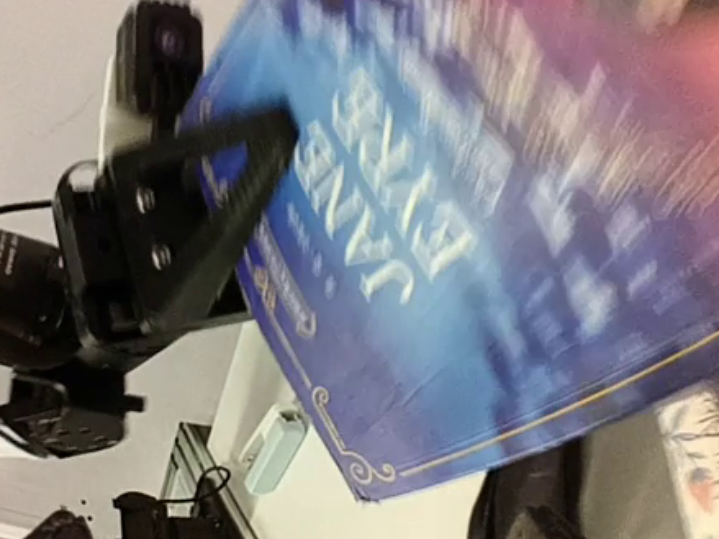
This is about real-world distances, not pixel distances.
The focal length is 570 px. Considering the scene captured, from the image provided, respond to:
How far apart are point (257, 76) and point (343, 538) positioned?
1.372 feet

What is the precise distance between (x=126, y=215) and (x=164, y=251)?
0.058 feet

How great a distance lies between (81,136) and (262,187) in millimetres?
530

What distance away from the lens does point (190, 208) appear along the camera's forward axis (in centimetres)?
16.7

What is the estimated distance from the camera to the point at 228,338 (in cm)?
73.0

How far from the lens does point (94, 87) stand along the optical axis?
0.568 metres

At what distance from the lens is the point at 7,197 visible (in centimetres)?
54.6

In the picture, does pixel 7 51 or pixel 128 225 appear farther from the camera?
pixel 7 51

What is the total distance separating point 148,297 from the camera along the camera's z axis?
0.167 m

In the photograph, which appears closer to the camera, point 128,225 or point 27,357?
point 128,225

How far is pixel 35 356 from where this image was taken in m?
0.238

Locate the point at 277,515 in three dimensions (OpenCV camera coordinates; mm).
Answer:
(-81, 255, 544)

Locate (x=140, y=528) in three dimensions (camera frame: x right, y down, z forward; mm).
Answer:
(-222, 271, 513)

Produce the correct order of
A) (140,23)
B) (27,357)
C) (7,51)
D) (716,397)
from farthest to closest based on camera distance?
(7,51) → (27,357) → (140,23) → (716,397)

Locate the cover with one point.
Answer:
(531, 176)

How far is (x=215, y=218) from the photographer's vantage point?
15.8cm

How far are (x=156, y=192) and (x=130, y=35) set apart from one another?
88 millimetres

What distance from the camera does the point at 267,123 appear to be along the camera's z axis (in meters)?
0.141
